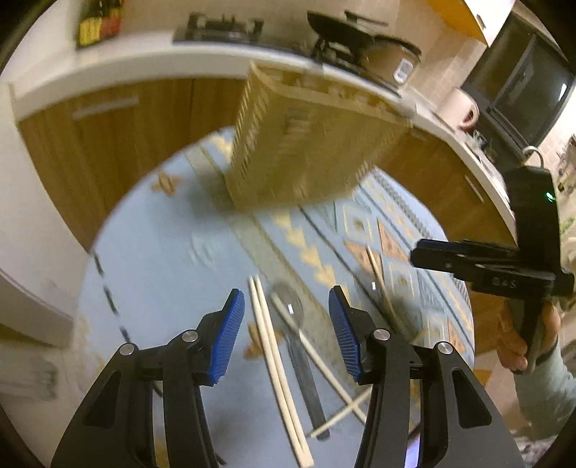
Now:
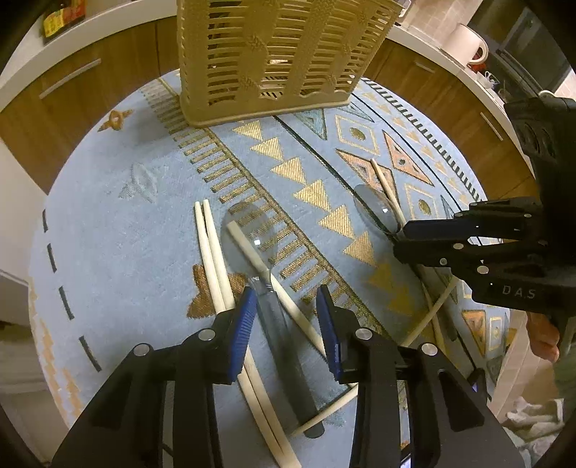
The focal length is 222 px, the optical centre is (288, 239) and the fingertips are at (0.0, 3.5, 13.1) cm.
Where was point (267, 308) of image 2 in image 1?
[298, 354]
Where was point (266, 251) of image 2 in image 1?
[297, 316]
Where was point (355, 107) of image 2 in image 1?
[357, 197]
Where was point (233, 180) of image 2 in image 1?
[273, 262]
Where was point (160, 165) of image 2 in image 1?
[215, 240]
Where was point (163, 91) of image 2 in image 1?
[207, 163]
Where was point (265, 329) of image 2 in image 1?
[295, 368]
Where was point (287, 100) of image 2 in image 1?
[312, 196]
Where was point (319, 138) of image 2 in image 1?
[331, 230]
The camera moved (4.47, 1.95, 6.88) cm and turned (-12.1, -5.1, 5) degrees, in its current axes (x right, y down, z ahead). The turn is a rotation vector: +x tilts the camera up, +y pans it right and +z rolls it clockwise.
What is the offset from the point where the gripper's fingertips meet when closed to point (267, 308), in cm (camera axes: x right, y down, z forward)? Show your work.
Same point in image 1: (298, 354)
Lens distortion: large, but it has little effect on this depth
Corrected for the turn = (298, 354) rotated by (12.1, 5.1, -5) degrees = (324, 298)
Shift in x = 324 - 267 = 57 px
Pixels from centre = 324 - 288 = 36 px
Depth = (focal length * move right - pixels from centre * move ahead) / shift = (222 * 4.47 - 36 * 6.88) / 57 = (992.34 - 247.68) / 57 = 744.66 / 57 = 13.1 cm
Right of the camera = (x - centre x) * depth / focal length = (267 - 288) * 13.1 / 222 = -1.2 cm
Down from the camera = (y - centre y) * depth / focal length = (308 - 239) * 13.1 / 222 = 4.1 cm
Offset = (right, down, depth) - fingertips = (-1.2, 4.1, 13.1) - (0.0, 3.5, 13.1) = (-1.2, 0.6, 0.0) cm
Between the fingers? yes
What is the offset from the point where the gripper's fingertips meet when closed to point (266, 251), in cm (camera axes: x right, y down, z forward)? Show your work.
Same point in image 1: (297, 316)
Lens distortion: small
Corrected for the turn = (297, 316) rotated by (12.1, 5.1, -5) degrees = (320, 265)
Shift in x = 320 - 266 = 54 px
Pixels from centre = 320 - 288 = 32 px
Depth = (focal length * move right - pixels from centre * move ahead) / shift = (222 * 4.47 - 32 * 6.88) / 54 = (992.34 - 220.16) / 54 = 772.18 / 54 = 14.3 cm
Right of the camera = (x - centre x) * depth / focal length = (266 - 288) * 14.3 / 222 = -1.4 cm
Down from the camera = (y - centre y) * depth / focal length = (251 - 239) * 14.3 / 222 = 0.8 cm
Offset = (right, down, depth) - fingertips = (-1.4, 0.8, 14.3) - (0.0, 3.5, 13.1) = (-1.4, -2.7, 1.2) cm
Between the fingers? no
